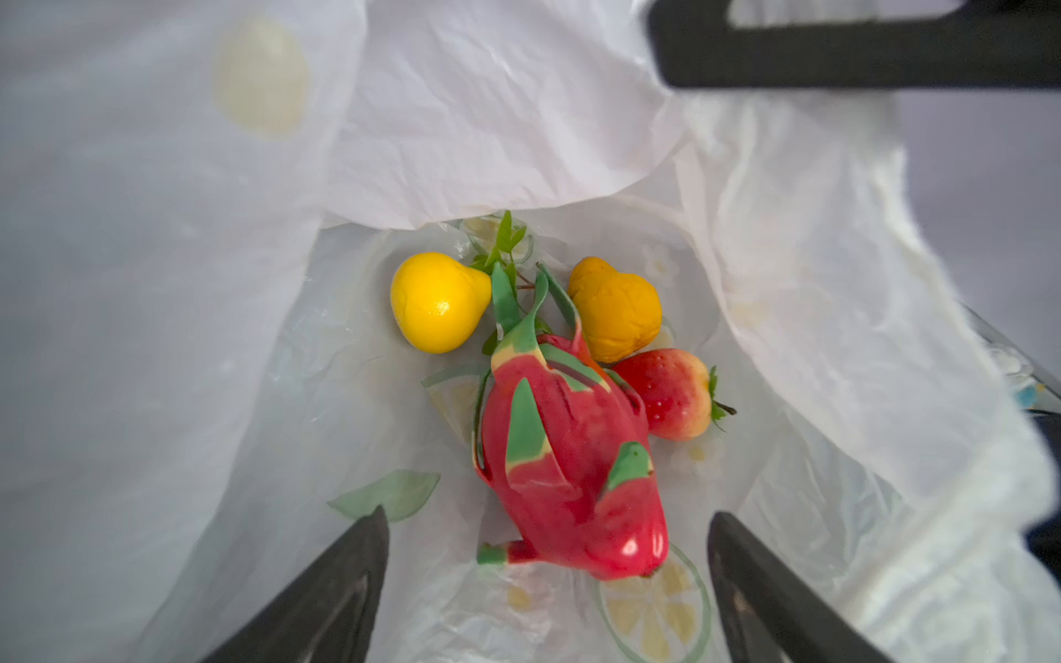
If the arm drove the camera straight at either of the glossy pink-red dragon fruit @ x=568, y=459 or the seeded strawberry @ x=669, y=393 at the same speed, which would leave more time to stop before impact? Answer: the seeded strawberry
Would the glossy pink-red dragon fruit @ x=568, y=459 need a longer hook than the seeded strawberry @ x=669, y=393 to pull it in to the camera? Answer: no
Suppose the frame were flipped horizontally; would the seeded strawberry @ x=669, y=393 then be leftward of the smooth yellow lemon? Answer: yes
In a NumPy image array indexed as img[row, col] with row 0 at the top, is the row index of the smooth yellow lemon larger than that of the glossy pink-red dragon fruit @ x=568, y=459? Answer: no
Which direction, left or right as seen in the image, should the seeded strawberry @ x=669, y=393 be nudged to get it farther from the smooth yellow lemon? Answer: right
